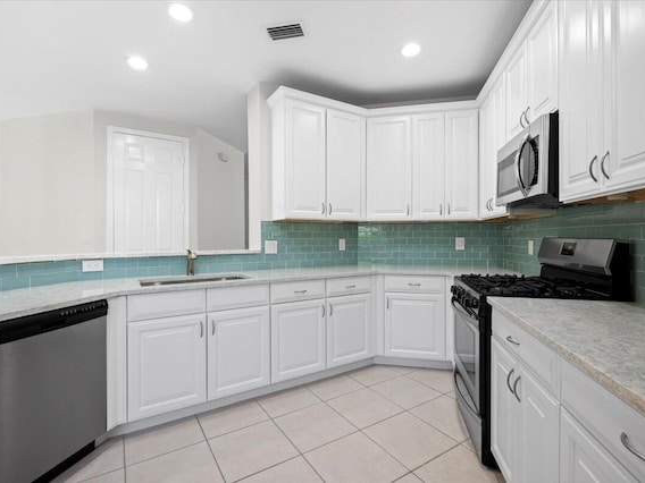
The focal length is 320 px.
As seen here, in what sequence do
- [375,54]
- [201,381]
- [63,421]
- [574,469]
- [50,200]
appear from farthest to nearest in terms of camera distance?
1. [50,200]
2. [375,54]
3. [201,381]
4. [63,421]
5. [574,469]

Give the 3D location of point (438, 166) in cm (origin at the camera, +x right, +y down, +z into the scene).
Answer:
(110, -71, 303)

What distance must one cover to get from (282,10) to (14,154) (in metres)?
4.17

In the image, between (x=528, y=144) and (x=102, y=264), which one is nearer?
(x=528, y=144)

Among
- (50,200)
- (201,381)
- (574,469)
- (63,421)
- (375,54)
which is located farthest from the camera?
(50,200)

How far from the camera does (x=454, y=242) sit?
131 inches

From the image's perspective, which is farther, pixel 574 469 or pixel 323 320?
pixel 323 320

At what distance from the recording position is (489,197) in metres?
2.67

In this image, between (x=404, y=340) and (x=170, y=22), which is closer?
(x=170, y=22)

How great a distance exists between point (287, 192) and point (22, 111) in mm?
3578

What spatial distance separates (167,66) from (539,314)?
323 centimetres

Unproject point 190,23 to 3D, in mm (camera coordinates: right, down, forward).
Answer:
(-909, -1501, 2194)

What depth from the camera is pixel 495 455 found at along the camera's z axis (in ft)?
5.05

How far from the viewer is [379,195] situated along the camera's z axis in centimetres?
314

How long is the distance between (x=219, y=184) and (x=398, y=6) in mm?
3816

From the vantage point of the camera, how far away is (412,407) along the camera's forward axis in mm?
2225

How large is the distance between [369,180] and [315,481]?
2432mm

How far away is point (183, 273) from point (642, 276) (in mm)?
2818

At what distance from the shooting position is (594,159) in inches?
49.4

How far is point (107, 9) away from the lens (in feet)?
6.75

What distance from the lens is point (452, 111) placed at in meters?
2.99

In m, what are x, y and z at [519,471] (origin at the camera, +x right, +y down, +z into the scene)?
(0.78, 0.91, 1.27)

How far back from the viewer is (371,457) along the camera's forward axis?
5.66 feet
